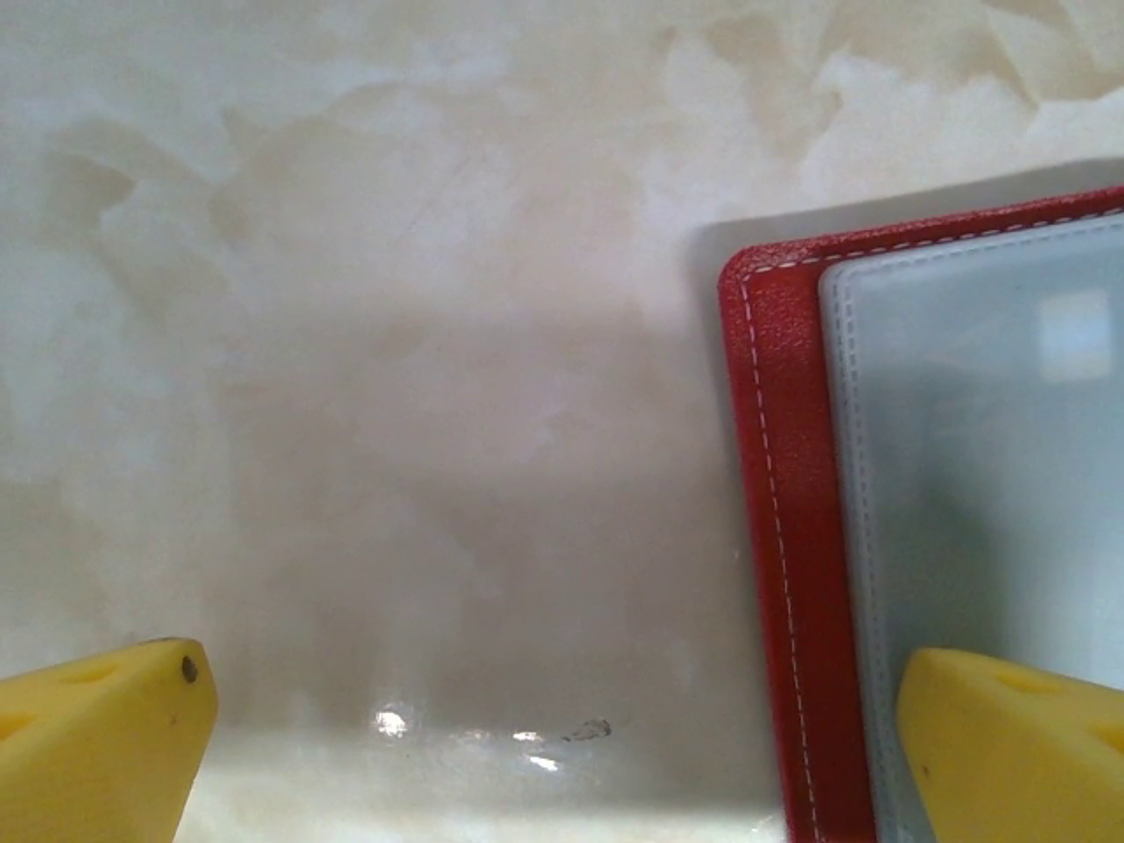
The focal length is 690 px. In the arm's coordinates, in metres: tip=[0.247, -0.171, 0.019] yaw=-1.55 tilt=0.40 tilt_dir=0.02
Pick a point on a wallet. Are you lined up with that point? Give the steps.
Wallet: pixel (926, 369)
Where the gripper would land: (556, 653)
Error right in the picture ≈ 0.051 m
Error up in the picture ≈ 0.042 m
Picture right, in the arm's axes = (cos(yaw), sin(yaw)) = (cos(-1.55), sin(-1.55)) = (0.021, -1.000)
Picture up, in the arm's axes = (-sin(yaw), cos(yaw)) = (1.000, 0.021)
Move = error right × picture right + error up × picture up = 0.051 × (0.021, -1.000) + 0.042 × (1.000, 0.021) = (0.043, -0.050) m
Target = tip + move = (0.247, -0.171) + (0.043, -0.050) = (0.290, -0.221) m
Distance to move = √(0.043² + (-0.050)²) = 0.066 m
Lined up (within 0.02 m)? 0.066 ≥ 0.02, so no
